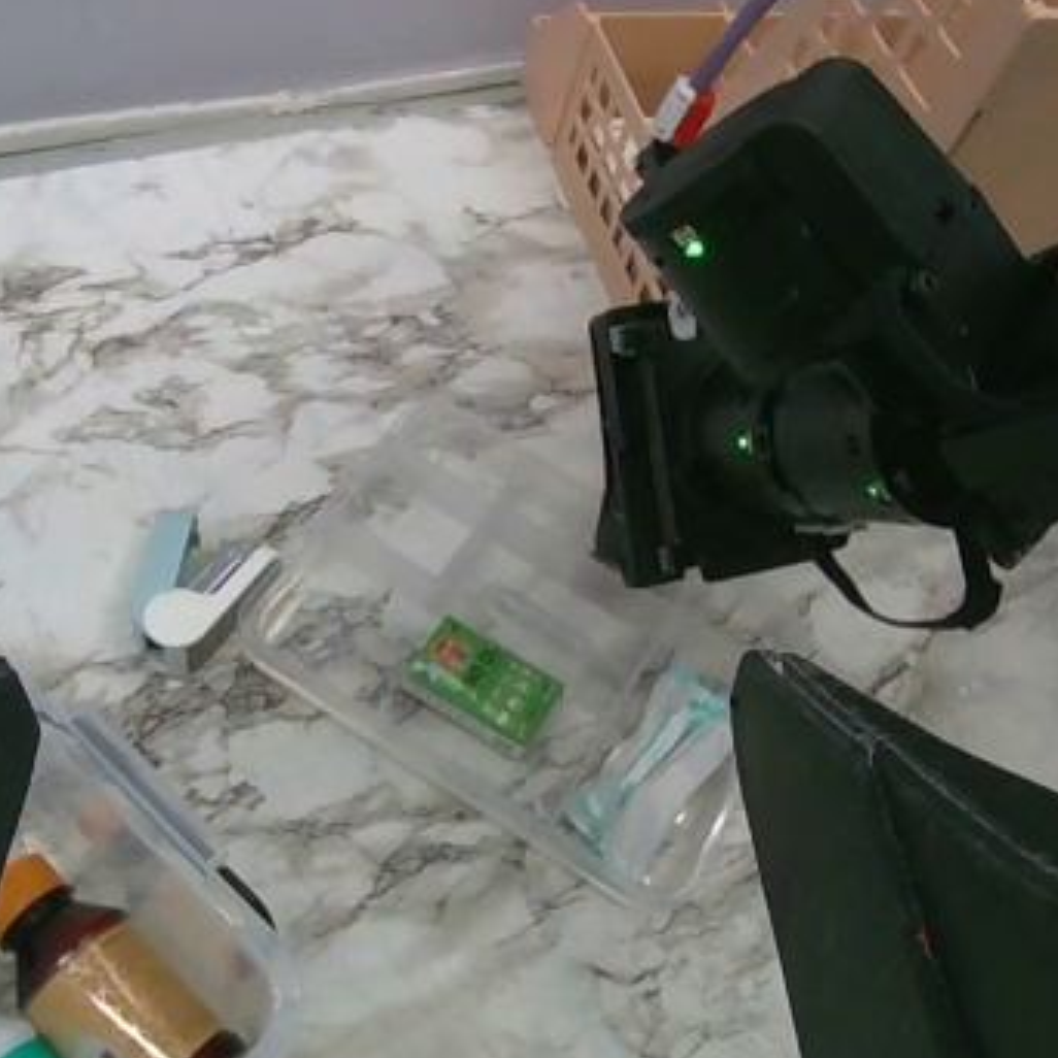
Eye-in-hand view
- quick check: the brown bottle or the green packet closer to cam?
= brown bottle
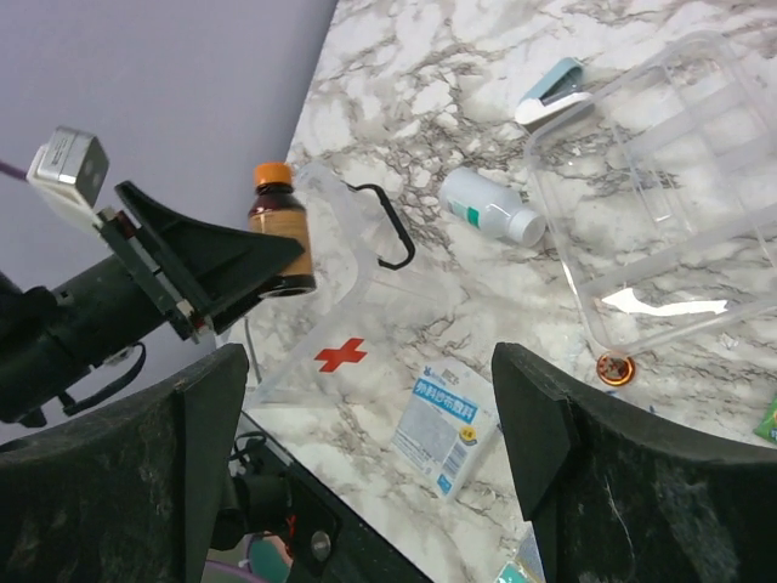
- quick check: the small orange cap or the white bottle closer to cam?
= small orange cap
